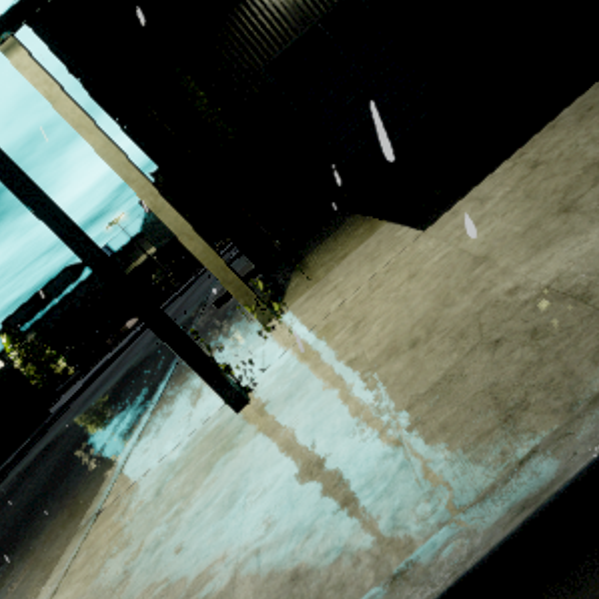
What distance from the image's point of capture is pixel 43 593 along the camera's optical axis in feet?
22.2

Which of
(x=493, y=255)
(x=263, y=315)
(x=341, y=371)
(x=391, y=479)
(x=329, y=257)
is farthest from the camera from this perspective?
(x=329, y=257)

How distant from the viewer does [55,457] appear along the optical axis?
2026 centimetres

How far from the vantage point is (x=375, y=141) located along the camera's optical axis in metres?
15.7

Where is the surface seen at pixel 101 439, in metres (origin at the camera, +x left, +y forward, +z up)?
(4.42, 15.86, -3.24)

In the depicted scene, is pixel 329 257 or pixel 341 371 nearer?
pixel 341 371

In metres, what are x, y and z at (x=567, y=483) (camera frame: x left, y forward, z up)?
(-1.00, 2.26, -0.69)

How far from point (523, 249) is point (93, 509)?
6237mm

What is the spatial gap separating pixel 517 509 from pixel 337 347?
385 centimetres

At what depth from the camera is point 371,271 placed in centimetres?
773

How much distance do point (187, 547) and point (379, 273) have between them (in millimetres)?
3717

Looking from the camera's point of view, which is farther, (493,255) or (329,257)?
(329,257)

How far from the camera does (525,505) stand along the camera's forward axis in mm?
2322

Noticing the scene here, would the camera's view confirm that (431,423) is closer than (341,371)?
Yes

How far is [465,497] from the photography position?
2.70 meters

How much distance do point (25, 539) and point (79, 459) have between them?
3.69 meters

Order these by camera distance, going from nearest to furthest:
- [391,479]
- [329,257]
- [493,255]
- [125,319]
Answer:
1. [391,479]
2. [493,255]
3. [329,257]
4. [125,319]

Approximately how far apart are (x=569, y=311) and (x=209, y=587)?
2.67m

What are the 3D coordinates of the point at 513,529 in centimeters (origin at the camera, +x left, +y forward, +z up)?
(-80, 229, -86)

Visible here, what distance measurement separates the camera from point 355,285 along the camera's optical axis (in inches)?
305

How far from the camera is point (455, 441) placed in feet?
10.3

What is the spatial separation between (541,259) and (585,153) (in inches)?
68.2

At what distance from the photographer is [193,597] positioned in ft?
13.3
